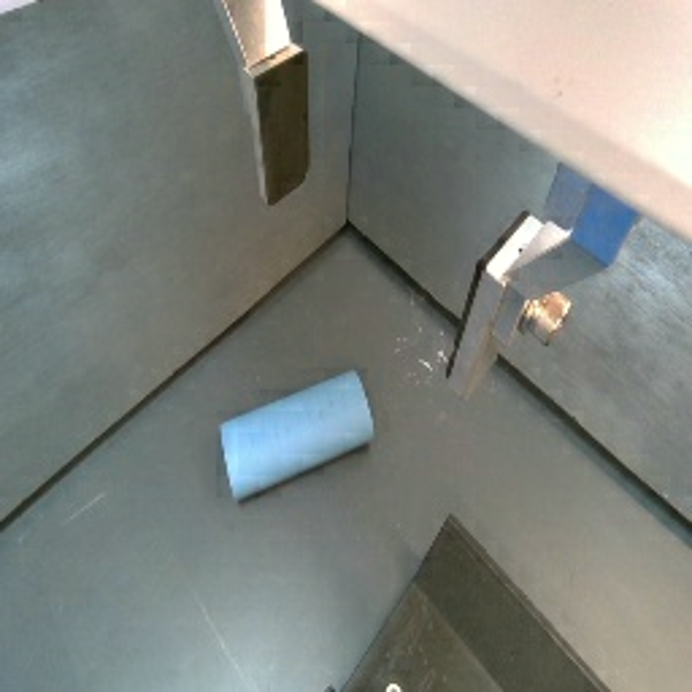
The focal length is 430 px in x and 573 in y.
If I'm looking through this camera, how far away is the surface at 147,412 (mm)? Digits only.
321
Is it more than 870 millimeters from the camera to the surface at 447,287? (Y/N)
N
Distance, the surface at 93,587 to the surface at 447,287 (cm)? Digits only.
30.4
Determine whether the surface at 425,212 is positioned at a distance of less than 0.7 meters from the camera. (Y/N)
Y
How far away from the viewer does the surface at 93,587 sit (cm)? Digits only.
26.4
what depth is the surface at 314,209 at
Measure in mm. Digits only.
387
